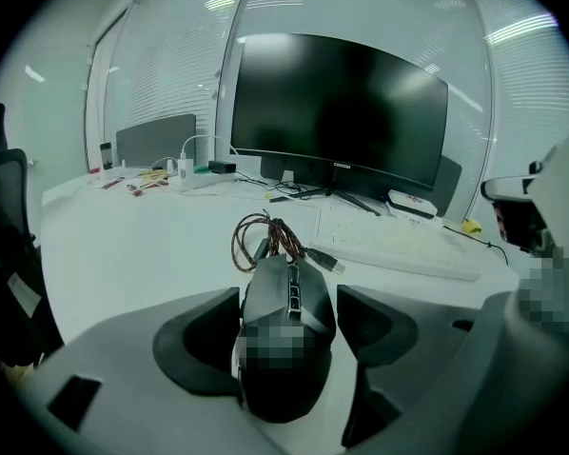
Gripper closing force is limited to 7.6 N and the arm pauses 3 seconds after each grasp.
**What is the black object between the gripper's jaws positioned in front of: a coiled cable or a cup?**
It is in front of a coiled cable.

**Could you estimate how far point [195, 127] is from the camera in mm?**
463 millimeters

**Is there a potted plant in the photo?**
No, there is no potted plant in view.

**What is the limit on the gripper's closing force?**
7.6 N

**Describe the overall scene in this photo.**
A gripper's jaws are around a dark computer mouse with a braided cable above a white work surface. Behind it are a large black monitor, a pale keyboard and some small electronics and cables. Glass panels and blinds form the background.

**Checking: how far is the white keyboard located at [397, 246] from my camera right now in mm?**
190 millimeters

